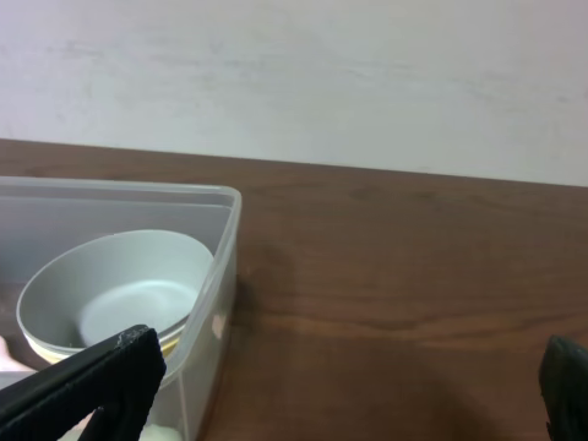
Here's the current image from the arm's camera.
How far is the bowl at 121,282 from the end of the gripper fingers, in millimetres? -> Roughly 273mm.
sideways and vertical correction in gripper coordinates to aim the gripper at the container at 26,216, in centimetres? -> Go 25.9cm left and 5.9cm down.
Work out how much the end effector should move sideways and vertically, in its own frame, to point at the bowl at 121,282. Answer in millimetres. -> Move 174mm left and 101mm down.
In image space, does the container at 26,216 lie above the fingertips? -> Yes.
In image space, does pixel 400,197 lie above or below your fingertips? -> In the picture, pixel 400,197 is above the fingertips.
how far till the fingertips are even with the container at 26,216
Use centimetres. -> Something like 21.6cm.
